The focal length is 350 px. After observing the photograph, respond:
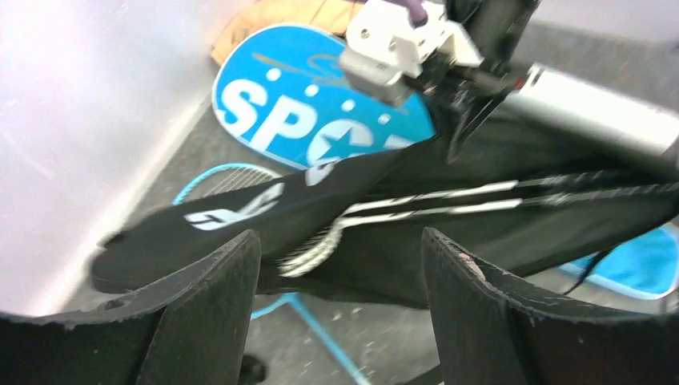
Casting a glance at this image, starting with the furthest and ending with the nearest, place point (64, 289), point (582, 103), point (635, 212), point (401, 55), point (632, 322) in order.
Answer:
point (64, 289) → point (635, 212) → point (582, 103) → point (401, 55) → point (632, 322)

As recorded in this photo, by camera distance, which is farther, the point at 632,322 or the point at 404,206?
the point at 404,206

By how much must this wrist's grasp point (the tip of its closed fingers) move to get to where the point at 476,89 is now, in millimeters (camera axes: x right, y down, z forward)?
(83, -83, 65)

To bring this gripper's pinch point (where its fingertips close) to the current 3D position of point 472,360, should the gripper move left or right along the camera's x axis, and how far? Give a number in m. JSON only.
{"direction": "right", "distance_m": 0.036}

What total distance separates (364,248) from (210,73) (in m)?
0.430

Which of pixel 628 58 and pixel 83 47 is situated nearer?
pixel 83 47

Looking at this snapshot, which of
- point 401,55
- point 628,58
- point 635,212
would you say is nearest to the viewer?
point 401,55

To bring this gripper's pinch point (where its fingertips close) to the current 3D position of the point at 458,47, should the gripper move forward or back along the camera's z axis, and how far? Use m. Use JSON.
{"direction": "forward", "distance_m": 0.054}

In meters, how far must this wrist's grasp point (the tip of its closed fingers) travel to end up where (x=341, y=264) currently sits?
0.273

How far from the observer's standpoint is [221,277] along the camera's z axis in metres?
0.100

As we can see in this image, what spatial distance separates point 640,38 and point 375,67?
682 millimetres

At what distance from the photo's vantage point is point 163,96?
21.34 inches

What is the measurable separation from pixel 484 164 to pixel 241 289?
0.322 meters

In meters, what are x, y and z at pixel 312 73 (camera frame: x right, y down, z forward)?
(-0.054, -0.199, 0.574)

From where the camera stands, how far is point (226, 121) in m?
0.546

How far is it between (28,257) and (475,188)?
0.557m

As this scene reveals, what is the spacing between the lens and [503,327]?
0.073 meters

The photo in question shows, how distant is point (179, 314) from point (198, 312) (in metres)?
0.010

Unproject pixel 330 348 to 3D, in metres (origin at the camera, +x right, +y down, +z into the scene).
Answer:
(-0.018, 0.187, 0.417)

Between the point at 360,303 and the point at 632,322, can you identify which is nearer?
the point at 632,322

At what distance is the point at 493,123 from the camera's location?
1.098 ft

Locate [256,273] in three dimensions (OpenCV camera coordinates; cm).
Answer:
(-3.6, 3.2, 13.9)

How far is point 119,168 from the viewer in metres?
0.514

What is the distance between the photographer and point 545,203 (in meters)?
0.397

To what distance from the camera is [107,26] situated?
0.427m

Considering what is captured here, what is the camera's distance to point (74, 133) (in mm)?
435

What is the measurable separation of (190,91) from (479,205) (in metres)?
0.498
